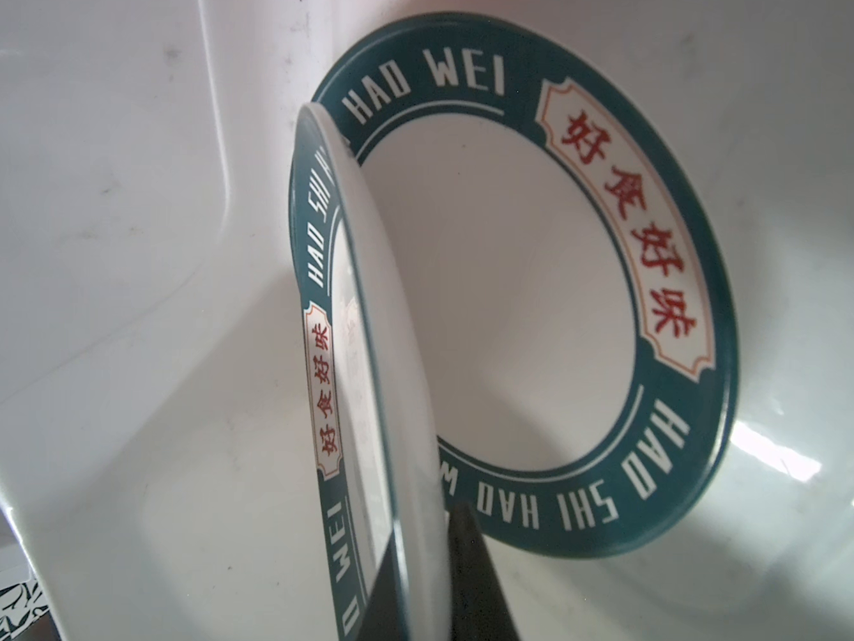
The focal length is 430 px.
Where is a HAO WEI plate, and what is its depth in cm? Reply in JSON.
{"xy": [550, 236], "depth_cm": 13.4}
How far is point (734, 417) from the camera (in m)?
0.108
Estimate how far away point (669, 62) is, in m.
0.101
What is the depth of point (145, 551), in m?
0.194
